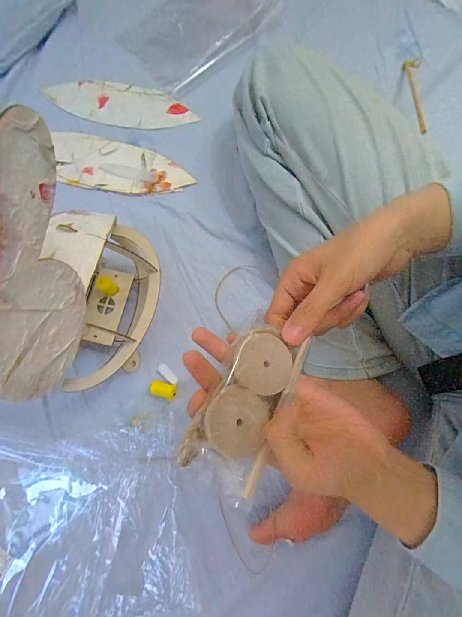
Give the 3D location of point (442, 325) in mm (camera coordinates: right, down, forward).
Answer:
(224, 18, 352)

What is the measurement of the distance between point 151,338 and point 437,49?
65.8cm

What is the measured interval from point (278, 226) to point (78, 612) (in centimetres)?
49.9

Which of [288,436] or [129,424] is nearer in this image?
[288,436]

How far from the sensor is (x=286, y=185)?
15.58 inches

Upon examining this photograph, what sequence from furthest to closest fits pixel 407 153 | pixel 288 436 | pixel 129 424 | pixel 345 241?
1. pixel 129 424
2. pixel 407 153
3. pixel 345 241
4. pixel 288 436

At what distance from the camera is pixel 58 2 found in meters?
0.571

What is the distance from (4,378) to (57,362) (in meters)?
0.058

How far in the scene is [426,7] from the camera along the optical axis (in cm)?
56.9

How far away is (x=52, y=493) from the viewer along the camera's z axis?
421mm

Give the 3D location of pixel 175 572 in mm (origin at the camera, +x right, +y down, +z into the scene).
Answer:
(-64, 300, 378)

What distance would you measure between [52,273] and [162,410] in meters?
0.242

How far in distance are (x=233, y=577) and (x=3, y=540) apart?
27.9cm

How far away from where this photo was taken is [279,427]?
0.232 metres

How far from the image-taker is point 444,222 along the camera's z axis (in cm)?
26.7

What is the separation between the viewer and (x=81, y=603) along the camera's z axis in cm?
37.4

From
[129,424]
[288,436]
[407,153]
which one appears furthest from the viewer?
[129,424]

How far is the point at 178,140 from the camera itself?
21.48 inches

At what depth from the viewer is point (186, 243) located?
0.493 meters

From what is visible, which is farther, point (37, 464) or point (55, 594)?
point (37, 464)

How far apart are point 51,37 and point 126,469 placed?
75.1 centimetres

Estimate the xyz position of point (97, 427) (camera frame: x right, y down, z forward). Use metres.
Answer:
(-0.176, 0.157, 0.439)

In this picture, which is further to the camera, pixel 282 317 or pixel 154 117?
pixel 154 117
